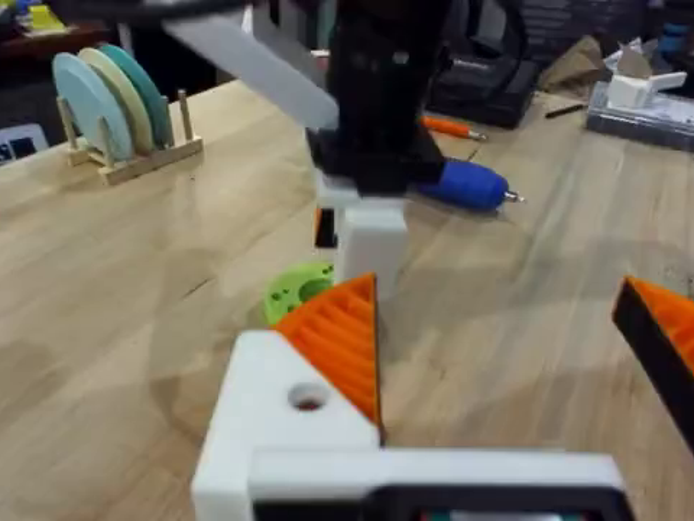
From the lens, pixel (298, 213) is about 548 mm away.
The distance from the camera to pixel (307, 203) is 565 mm.
The distance separating pixel (375, 227) and pixel (443, 413) is roughly 141 mm.
Pixel (5, 324) appears at a camera distance of 402 mm.
The distance from the camera to pixel (391, 161) is 264 mm.
The camera is separated from pixel (46, 384) by 358 mm.
